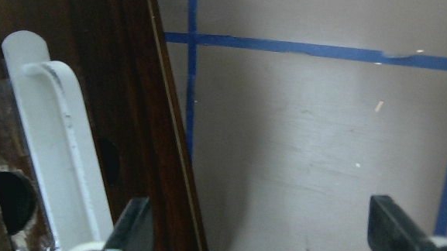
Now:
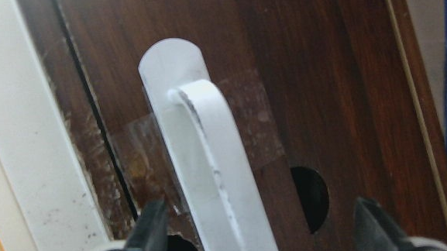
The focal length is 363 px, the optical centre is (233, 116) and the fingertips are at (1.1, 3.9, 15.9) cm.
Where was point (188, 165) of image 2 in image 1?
[34, 119]
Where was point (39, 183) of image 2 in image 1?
out of view
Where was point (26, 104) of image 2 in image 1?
out of view
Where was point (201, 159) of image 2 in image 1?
[44, 115]
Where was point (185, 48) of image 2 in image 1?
[36, 39]
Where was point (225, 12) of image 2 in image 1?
[61, 24]
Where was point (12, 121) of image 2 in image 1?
out of view
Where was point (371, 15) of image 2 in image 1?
[148, 52]
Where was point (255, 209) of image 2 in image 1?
[89, 144]
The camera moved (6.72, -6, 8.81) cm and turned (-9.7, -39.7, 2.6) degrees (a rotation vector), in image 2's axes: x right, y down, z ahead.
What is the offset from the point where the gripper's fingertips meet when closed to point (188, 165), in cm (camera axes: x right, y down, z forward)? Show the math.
In image 1: (34, 119)
Lens distortion: small
Corrected for the turn = (34, 119) rotated by (9.7, 39.7, -2.6) degrees = (302, 60)
Parallax in x = 302 − 188 = 114 px
Pixels from centre = 302 − 233 = 69 px
Depth = (focal length × move right − pixels from centre × move ahead) / parallax = (363 × 6.72 − 69 × 8.81) / 114 = (2439.36 − 607.89) / 114 = 1831.47 / 114 = 16.1 cm
Right of the camera = (x − centre x) × depth / focal length = (188 − 233) × 16.1 / 363 = -2.0 cm
Down from the camera = (y − centre y) × depth / focal length = (165 − 116) × 16.1 / 363 = 2.2 cm
From the fingertips = (right, down, depth) − fingertips = (-2.0, 2.2, 16.1) − (1.1, 3.9, 15.9) = (-3.1, -1.7, 0.2) cm
Is that point where the fingertips would close? maybe
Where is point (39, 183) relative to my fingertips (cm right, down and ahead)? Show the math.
In image 1: out of view, so can't triangulate
Estimated depth ≈ 15.3 cm
Right of the camera = (x − centre x) × depth / focal length = (39 − 233) × 15.3 / 363 = -8.2 cm
Down from the camera = (y − centre y) × depth / focal length = (183 − 116) × 15.3 / 363 = 2.8 cm
From the fingertips = (right, down, depth) − fingertips = (-8.2, 2.8, 15.3) − (1.1, 3.9, 15.9) = (-9.3, -1.1, -0.6) cm
Is that point where the fingertips would close? no
